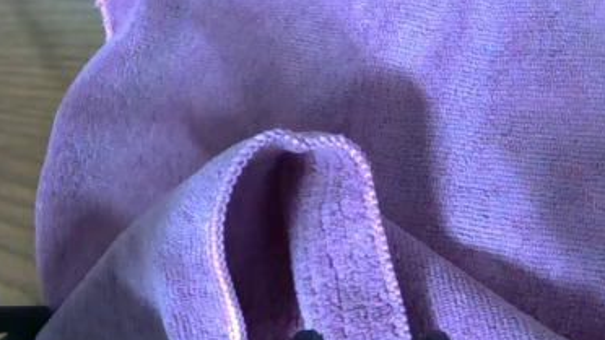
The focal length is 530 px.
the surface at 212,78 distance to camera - 24 cm.
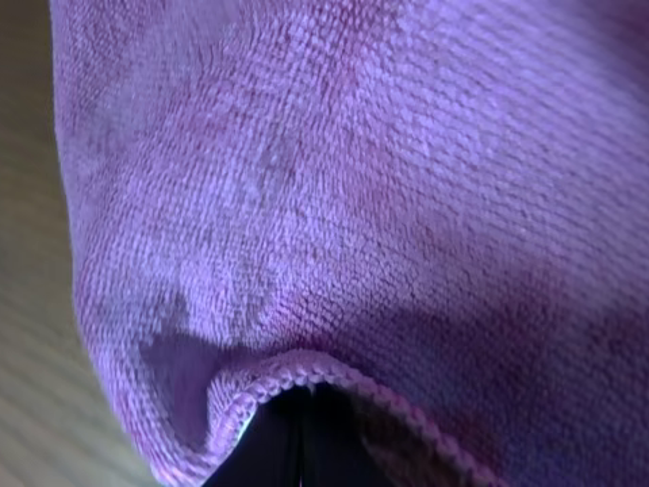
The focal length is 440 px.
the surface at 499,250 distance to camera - 9 cm.
